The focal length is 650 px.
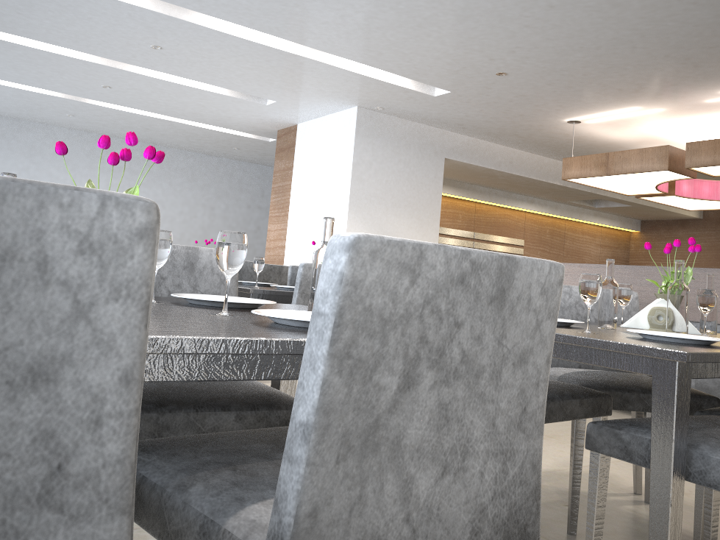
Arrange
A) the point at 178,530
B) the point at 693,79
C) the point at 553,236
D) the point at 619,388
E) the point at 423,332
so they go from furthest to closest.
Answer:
the point at 553,236 → the point at 693,79 → the point at 619,388 → the point at 178,530 → the point at 423,332

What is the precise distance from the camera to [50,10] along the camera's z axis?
4.73 m

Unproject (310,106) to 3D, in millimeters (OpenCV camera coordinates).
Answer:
(-528, -1749, 6846)

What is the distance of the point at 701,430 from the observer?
1.39 metres

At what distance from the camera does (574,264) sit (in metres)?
5.56

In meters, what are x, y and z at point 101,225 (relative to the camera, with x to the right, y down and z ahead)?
(-0.18, -0.03, 0.45)

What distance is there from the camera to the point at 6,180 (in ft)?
1.36

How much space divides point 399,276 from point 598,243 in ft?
36.7

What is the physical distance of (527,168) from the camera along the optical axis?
8.17 meters

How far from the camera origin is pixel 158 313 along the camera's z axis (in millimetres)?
1015

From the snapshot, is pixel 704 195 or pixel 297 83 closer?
pixel 297 83

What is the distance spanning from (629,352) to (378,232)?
5.64 metres

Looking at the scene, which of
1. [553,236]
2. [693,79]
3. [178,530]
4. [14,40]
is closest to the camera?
[178,530]

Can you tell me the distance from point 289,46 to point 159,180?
5.52m

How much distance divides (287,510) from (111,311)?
291 mm

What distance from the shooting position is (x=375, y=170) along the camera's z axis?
6.83 metres

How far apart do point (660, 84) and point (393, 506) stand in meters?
5.39

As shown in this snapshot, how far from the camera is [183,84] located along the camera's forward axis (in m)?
6.45

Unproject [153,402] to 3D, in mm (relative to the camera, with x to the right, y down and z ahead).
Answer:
(-386, 247, 1241)

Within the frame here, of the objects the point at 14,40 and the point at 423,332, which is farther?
the point at 14,40

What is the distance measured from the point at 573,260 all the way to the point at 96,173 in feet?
25.0

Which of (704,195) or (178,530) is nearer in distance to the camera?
(178,530)

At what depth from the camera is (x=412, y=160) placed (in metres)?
7.11
